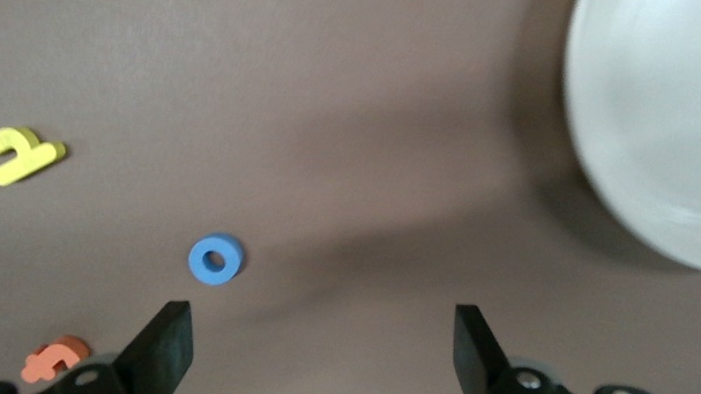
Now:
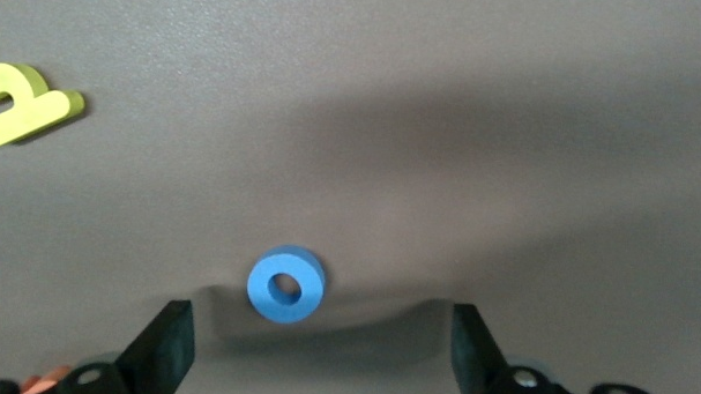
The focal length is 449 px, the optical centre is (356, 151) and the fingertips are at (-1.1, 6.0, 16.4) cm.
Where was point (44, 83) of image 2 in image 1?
[37, 139]
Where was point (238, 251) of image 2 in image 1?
[181, 239]
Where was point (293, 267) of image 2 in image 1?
[219, 246]
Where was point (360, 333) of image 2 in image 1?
[270, 287]
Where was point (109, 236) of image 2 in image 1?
[87, 240]
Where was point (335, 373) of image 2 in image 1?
[255, 317]
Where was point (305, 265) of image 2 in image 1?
[227, 244]
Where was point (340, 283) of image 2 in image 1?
[254, 255]
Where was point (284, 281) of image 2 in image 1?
[213, 256]
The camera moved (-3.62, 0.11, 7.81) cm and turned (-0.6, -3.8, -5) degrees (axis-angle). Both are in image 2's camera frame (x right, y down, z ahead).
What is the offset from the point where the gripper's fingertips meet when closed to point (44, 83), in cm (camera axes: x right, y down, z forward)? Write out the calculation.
Same point in image 1: (37, 139)
Lens distortion: small
With the camera's turn undone = (37, 139) rotated by (0.6, 3.8, 5) degrees = (82, 110)
Parallax in x = 82 - 44 = 38 px
Pixels from centre = 82 - 356 = -274 px
Depth = (focal length * move right - pixels from centre * move ahead) / parallax = (449 * (-3.62) - (-274) * 7.81) / 38 = (-1625.38 - (-2139.94)) / 38 = 514.56 / 38 = 13.5 cm
Right of the camera = (x - centre x) * depth / focal length = (44 - 356) * 13.5 / 449 = -9.4 cm
Down from the camera = (y - centre y) * depth / focal length = (83 - 151) * 13.5 / 449 = -2.0 cm
Offset = (right, down, depth) - fingertips = (-9.4, -2.0, 13.5) - (-1.1, 6.0, 16.4) = (-8.3, -8.0, -2.9) cm
Between the fingers? no
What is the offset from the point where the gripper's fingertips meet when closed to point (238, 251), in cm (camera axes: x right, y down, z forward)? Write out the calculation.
Same point in image 1: (181, 239)
Lens distortion: small
With the camera's turn undone = (181, 239) rotated by (0.6, 3.8, 5) degrees = (208, 218)
Parallax in y = 218 - 251 = -33 px
Pixels from centre = 218 - 151 = 67 px
Depth = (focal length * move down - pixels from centre * move ahead) / parallax = (449 * 0.11 - 67 * 7.81) / (-33) = (49.39 - 523.27) / (-33) = -473.88 / (-33) = 14.4 cm
Right of the camera = (x - centre x) * depth / focal length = (238 - 356) * 14.4 / 449 = -3.8 cm
Down from the camera = (y - centre y) * depth / focal length = (251 - 151) * 14.4 / 449 = 3.2 cm
Offset = (right, down, depth) - fingertips = (-3.8, 3.2, 14.4) - (-1.1, 6.0, 16.4) = (-2.7, -2.8, -2.0) cm
Between the fingers? no
